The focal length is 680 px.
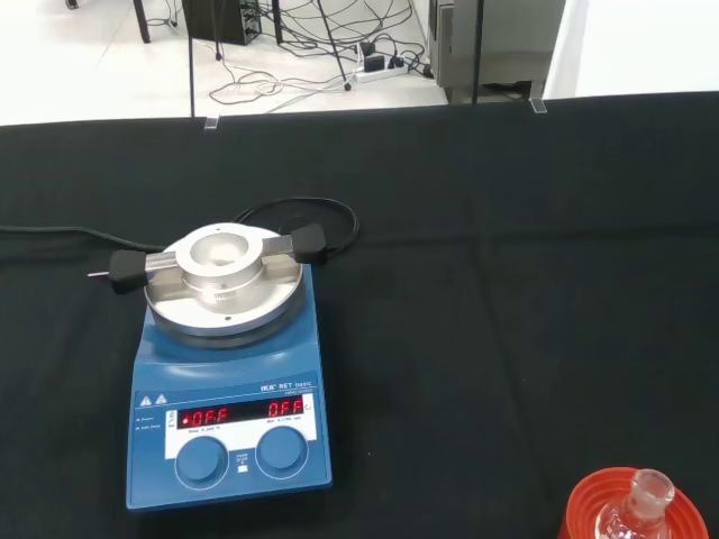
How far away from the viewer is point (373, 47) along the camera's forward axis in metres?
2.96

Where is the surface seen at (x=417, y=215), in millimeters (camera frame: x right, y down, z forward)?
(68, -69, 848)

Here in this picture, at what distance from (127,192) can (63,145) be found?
177mm

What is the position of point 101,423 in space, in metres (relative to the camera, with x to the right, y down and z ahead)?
(-0.231, 0.136, 0.614)

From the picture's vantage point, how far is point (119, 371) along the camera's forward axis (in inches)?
26.03

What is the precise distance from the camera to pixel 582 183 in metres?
0.89

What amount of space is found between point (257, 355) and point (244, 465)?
98 mm

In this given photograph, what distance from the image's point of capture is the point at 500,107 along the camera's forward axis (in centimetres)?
106.2

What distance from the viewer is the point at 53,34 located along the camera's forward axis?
10.539ft

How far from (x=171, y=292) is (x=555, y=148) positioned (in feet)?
1.95

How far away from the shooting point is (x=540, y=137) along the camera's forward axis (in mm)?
987

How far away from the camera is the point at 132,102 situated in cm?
266.8

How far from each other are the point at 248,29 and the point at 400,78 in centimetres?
75.6

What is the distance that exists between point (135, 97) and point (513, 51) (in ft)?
4.75

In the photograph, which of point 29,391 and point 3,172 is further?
point 3,172

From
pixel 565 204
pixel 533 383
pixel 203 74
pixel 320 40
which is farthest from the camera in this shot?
pixel 320 40

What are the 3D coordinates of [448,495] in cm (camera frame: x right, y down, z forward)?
(6.9, 18.1, 55.2)

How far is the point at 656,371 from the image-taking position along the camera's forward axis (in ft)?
2.12

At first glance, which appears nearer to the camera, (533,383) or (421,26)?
(533,383)

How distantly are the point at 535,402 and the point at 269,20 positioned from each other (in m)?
3.05

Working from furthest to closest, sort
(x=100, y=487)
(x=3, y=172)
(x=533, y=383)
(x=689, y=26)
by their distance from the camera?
(x=689, y=26), (x=3, y=172), (x=533, y=383), (x=100, y=487)

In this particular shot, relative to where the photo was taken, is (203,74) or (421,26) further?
(421,26)

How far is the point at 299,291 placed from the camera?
0.63 metres
